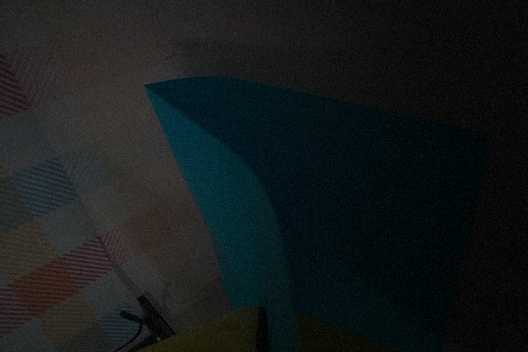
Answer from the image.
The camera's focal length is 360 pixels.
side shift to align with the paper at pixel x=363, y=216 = Right: 2.1 cm
